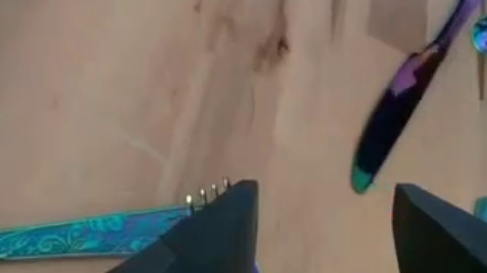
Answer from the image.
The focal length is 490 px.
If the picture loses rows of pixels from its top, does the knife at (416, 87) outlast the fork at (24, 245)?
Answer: No.
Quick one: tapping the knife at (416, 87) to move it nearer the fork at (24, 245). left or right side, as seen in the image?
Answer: Right.
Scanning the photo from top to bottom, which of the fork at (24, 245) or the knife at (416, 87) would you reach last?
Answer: The fork.
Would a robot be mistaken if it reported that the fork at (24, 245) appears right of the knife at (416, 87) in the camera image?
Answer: Yes.
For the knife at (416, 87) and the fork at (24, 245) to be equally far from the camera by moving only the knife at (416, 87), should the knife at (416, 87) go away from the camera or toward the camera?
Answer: Toward the camera.
